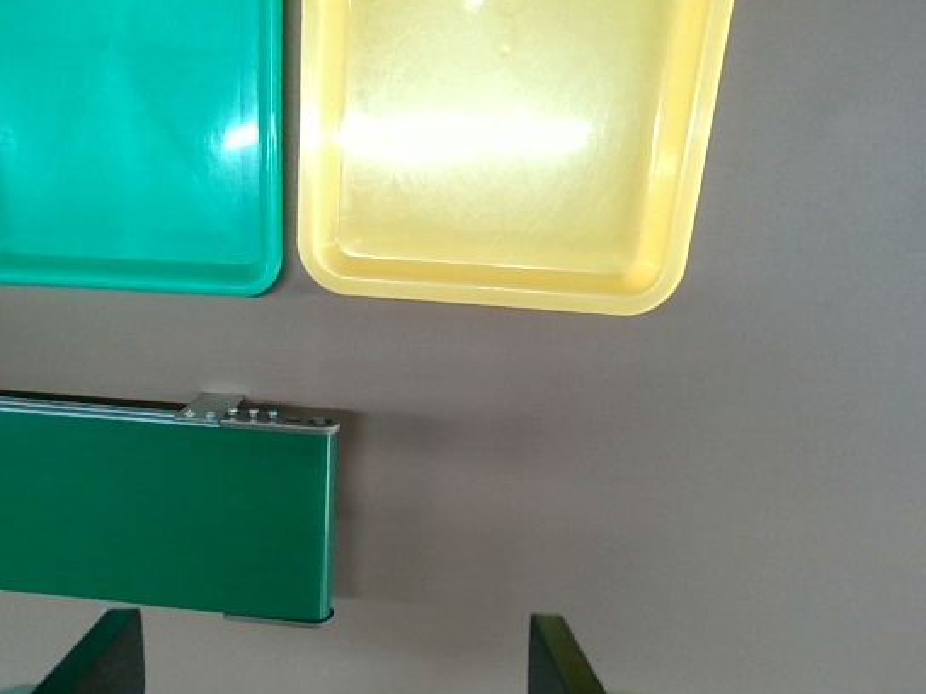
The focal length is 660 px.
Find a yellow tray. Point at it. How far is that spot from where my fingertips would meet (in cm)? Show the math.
Where the fingertips would meet: at (342, 630), depth ≈ 16.4 cm
Yellow tray: at (504, 133), depth ≈ 45.2 cm
Forward = object depth − fingertip depth = 45.2 − 16.4 = 28.8 cm
Right of the fingertips ≈ 9.3 cm
Down from the fingertips ≈ -23.7 cm
Total distance = √(forward² + right² + down²) = √(28.8² + 9.3² + (-23.7)²) = 38.4 cm
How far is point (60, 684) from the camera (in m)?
0.12
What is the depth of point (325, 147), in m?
0.45
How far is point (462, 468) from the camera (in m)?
0.52
